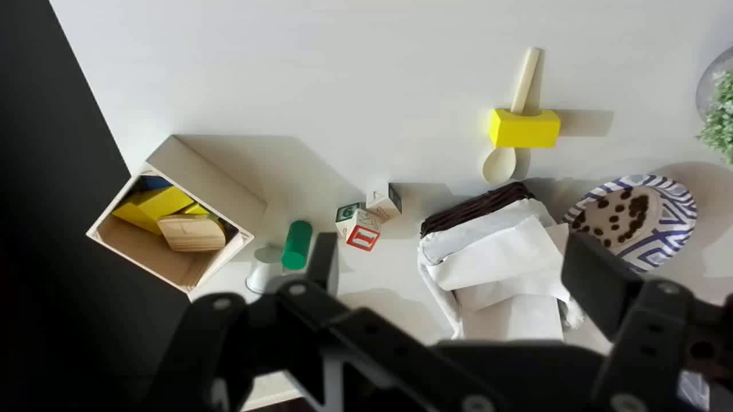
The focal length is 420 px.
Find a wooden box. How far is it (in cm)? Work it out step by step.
Location: (209, 189)
Edge pixels: (144, 269), (219, 169)
Apparent size = √((219 − 144)² + (269 − 169)²) = 125 px
True size ≈ 14.4 cm
Depth = focal length × true size / apparent size = 420 × 14.4 / 125 = 48.4 cm
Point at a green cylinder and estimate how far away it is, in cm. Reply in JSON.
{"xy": [296, 244], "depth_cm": 50.1}
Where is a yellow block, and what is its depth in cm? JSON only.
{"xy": [525, 129], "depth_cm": 41.8}
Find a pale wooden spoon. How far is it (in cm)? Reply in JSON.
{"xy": [525, 80], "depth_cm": 41.3}
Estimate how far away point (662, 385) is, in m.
0.074
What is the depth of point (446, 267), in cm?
44.2
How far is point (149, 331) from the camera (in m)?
1.120
